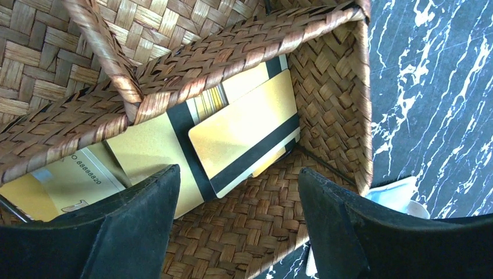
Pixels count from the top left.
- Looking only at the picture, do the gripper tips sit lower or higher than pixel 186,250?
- Higher
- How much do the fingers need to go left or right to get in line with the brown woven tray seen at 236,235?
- Left: 0.1 centimetres
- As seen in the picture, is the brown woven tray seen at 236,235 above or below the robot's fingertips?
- Below
